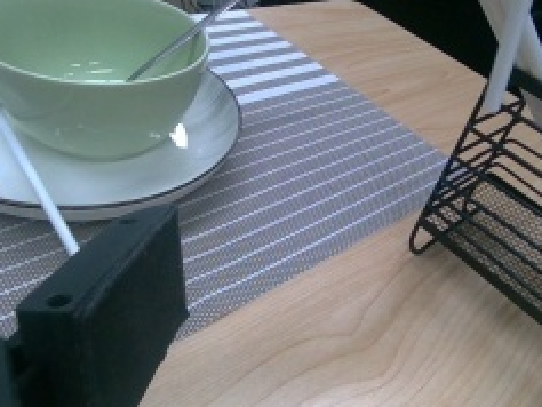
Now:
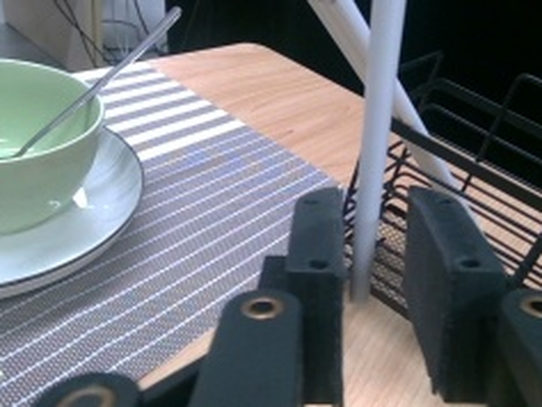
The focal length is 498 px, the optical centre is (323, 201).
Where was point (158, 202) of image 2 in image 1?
[252, 146]
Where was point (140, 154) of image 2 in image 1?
[238, 97]
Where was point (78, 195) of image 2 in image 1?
[177, 131]
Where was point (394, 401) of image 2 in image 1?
[479, 376]
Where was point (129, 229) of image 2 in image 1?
[222, 170]
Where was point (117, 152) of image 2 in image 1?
[216, 92]
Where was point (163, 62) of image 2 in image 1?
[261, 12]
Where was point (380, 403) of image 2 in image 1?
[465, 376]
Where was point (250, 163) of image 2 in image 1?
[343, 118]
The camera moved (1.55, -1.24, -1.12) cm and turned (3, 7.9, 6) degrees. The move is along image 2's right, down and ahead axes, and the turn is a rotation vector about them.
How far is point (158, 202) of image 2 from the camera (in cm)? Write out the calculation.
Match in image 1: (252, 146)
Lens distortion: small
Without the rotation = (252, 146) rotated by (-3, -7.9, -6) degrees = (176, 183)
Parallax in y = 183 - 202 = -19 px
Pixels from centre = 183 - 201 = -18 px
Depth = (focal length * move down - pixels from centre * move ahead) / parallax = (498 * (-1.24) - (-18) * (-1.12)) / (-19) = (-617.52 - 20.16) / (-19) = -637.68 / (-19) = 33.6 cm
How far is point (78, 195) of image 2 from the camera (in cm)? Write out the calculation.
Match in image 1: (177, 131)
Lens distortion: small
Without the rotation = (177, 131) rotated by (-3, -7.9, -6) degrees = (94, 174)
Parallax in y = 174 - 195 = -21 px
Pixels from centre = 174 - 201 = -27 px
Depth = (focal length * move down - pixels from centre * move ahead) / parallax = (498 * (-1.24) - (-27) * (-1.12)) / (-21) = (-617.52 - 30.24) / (-21) = -647.76 / (-21) = 30.8 cm
